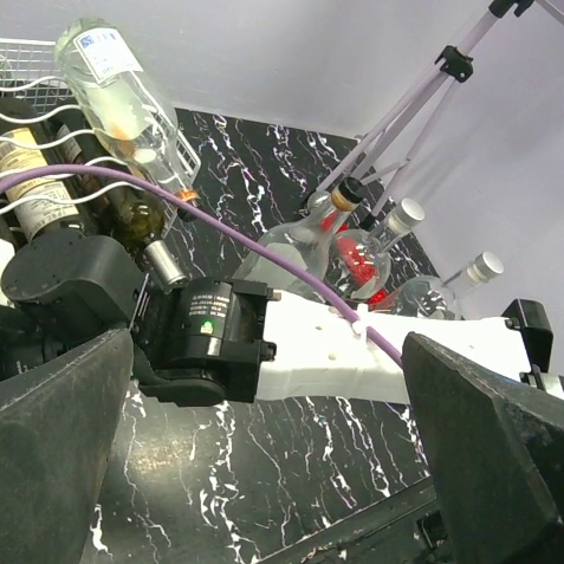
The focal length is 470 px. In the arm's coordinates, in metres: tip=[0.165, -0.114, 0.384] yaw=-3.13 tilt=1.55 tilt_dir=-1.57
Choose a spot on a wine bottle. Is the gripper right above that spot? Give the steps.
Wine bottle: pixel (40, 215)
Where the gripper would land: (61, 537)
Gap right in the picture: about -0.110 m
Gap up in the picture: about 0.282 m
Picture right, in the arm's axes = (cos(yaw), sin(yaw)) = (cos(-3.13), sin(-3.13)) = (-1.000, -0.012)
Picture up, in the arm's axes = (-sin(yaw), cos(yaw)) = (0.012, -1.000)
Move = gap right * picture right + gap up * picture up = -0.110 * (-1.000, -0.012) + 0.282 * (0.012, -1.000) = (0.113, -0.281) m
New position = tip + move = (0.165, -0.114) + (0.113, -0.281) = (0.278, -0.395) m
Distance to move = sqrt(0.113^2 + (-0.281)^2) = 0.303 m
Lined up (within 0.02 m)? 0.303 >= 0.02, so no
